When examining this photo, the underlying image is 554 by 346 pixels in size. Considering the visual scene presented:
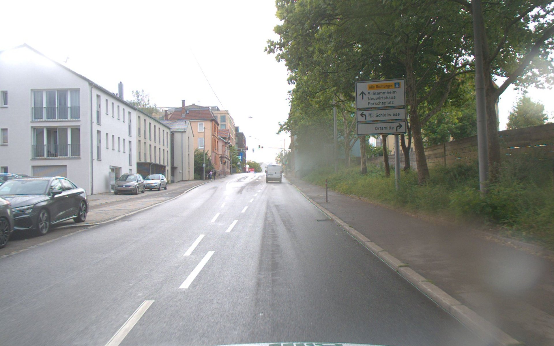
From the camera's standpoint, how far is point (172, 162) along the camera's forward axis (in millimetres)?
74903

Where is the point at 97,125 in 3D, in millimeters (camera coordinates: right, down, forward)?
(-14534, -3358, 36684)

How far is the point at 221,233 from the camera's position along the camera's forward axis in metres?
11.8

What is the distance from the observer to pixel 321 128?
5277 centimetres

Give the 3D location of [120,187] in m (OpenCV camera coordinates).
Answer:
(-12.44, 1.25, 36.05)

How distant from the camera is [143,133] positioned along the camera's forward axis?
5674 centimetres

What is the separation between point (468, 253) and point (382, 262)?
146 cm

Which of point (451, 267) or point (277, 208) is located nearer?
point (451, 267)

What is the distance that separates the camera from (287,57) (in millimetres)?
12572

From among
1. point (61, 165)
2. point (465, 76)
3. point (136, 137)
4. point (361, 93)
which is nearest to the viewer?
point (361, 93)

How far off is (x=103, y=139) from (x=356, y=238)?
31868mm

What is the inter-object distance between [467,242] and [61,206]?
33.9ft

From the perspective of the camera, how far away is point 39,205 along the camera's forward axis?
1149 centimetres

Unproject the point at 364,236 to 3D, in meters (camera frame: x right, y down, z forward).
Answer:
(1.89, 1.43, 10.59)

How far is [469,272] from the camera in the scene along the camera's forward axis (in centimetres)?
662

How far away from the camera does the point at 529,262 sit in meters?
7.04

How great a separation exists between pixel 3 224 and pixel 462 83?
2328 cm

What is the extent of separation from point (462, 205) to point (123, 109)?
3746 cm

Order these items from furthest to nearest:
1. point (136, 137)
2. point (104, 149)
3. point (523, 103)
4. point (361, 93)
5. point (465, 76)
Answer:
1. point (523, 103)
2. point (136, 137)
3. point (104, 149)
4. point (465, 76)
5. point (361, 93)

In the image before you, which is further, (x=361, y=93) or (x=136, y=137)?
(x=136, y=137)

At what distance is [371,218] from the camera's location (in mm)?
14148

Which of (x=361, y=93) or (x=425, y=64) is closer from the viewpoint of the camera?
(x=361, y=93)

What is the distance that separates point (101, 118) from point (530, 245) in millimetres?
35653
